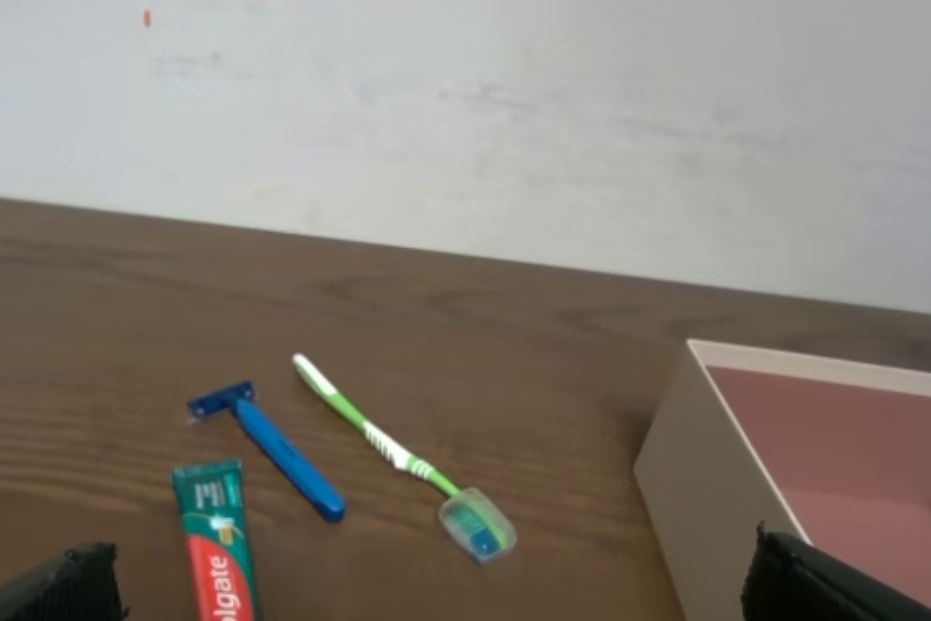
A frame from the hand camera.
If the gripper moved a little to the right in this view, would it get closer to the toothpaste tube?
no
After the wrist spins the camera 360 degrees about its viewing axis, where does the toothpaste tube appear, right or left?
left
